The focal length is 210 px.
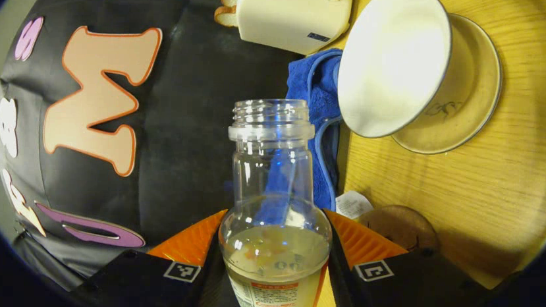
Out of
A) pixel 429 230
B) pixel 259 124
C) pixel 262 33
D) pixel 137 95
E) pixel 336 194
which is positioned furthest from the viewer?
pixel 137 95

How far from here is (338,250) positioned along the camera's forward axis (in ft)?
0.306

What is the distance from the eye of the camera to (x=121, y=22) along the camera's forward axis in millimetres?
336

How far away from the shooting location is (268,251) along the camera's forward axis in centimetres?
9.1

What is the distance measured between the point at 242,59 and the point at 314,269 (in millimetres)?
493

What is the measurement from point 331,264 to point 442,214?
10.5 cm

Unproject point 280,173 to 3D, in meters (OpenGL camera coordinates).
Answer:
(0.003, -0.010, -0.095)

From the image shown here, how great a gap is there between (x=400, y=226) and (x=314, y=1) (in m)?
0.337

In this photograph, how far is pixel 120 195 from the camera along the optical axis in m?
0.447

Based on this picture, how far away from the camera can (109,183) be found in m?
0.430

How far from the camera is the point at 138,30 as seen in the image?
1.167 ft

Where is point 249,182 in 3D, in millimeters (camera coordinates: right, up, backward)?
(-11, -15, -98)

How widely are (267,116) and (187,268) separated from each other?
0.085 meters

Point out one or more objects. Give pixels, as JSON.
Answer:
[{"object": "clear uncapped water bottle", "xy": [276, 215]}, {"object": "open white teacup", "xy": [395, 60]}]

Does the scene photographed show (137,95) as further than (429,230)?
Yes

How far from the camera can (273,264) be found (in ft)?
0.291

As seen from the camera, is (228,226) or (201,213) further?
(201,213)

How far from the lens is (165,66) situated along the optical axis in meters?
0.408
